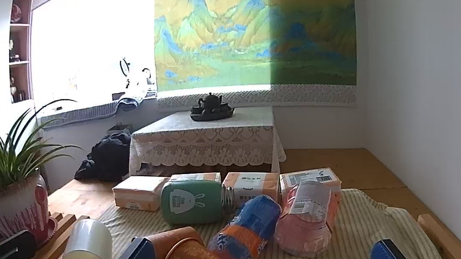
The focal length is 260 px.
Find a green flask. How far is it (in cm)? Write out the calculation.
Pixel: (192, 200)
Edges: (197, 180), (197, 224)
Apparent span = 224 − 180 = 44 px
True span ≈ 7.5 cm
Distance from the camera = focal length × true span / apparent span = 260 × 7.5 / 44 = 44.3 cm
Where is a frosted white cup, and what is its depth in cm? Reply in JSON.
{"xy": [88, 253], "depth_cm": 25.0}
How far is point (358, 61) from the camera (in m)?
1.608
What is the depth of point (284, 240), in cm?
35.0
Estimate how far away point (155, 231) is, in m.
0.415
